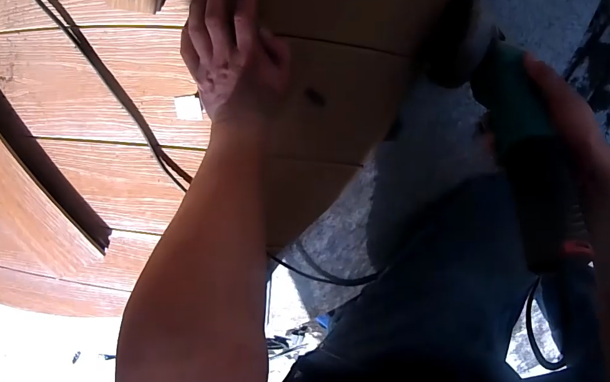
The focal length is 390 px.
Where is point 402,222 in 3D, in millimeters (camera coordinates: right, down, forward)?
(147, 47, 574)

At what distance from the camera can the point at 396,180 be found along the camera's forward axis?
52.6 cm

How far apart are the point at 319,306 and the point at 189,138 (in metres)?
0.407

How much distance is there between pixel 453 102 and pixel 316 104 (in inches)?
6.96

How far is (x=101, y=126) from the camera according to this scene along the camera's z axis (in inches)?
17.13

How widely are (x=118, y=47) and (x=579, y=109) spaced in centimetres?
46.4

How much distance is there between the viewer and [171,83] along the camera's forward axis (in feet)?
1.345

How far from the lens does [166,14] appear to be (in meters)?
0.361

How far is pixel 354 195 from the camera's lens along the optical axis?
1.801ft

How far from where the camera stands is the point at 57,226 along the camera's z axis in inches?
19.57

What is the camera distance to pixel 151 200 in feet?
1.666

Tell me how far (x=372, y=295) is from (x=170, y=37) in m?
0.399

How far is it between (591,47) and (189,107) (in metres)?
0.619

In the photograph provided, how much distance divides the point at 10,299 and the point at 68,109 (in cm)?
56.0

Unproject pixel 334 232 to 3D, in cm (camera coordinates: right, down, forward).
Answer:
(4.4, 6.3, 58.8)

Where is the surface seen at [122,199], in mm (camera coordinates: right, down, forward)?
(-260, 11, 506)

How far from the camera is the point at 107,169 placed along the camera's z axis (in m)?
0.478

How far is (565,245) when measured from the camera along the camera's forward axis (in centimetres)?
21.7
